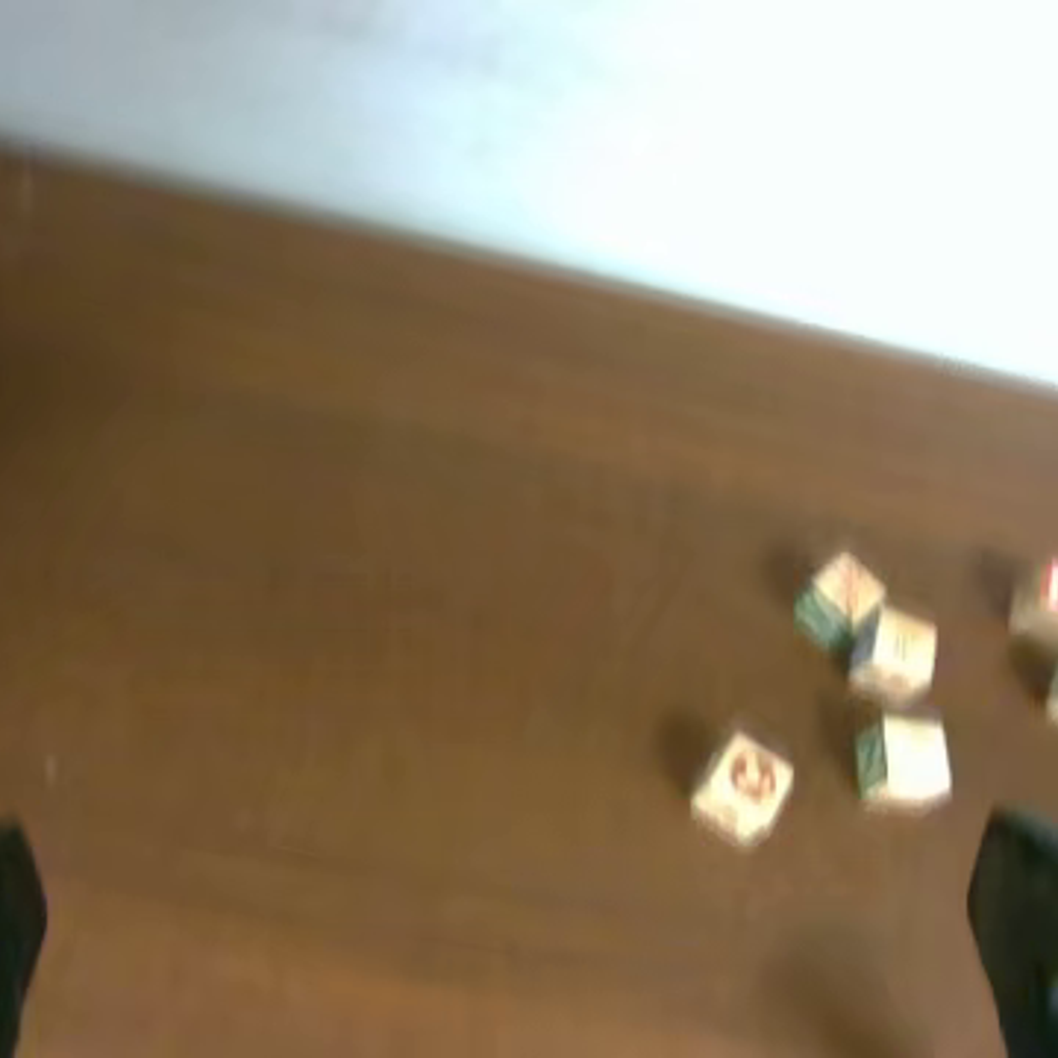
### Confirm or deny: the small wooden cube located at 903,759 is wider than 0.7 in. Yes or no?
yes

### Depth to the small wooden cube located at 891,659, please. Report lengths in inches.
around 18.2 in

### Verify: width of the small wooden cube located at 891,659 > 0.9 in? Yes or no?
yes

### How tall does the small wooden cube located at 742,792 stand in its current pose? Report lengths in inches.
around 1.2 in

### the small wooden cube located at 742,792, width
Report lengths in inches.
around 1.4 in

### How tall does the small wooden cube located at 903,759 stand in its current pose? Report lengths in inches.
around 1.2 in

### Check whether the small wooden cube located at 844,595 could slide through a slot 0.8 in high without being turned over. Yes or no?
no

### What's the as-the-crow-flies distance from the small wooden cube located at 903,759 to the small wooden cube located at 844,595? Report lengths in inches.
around 3.3 in

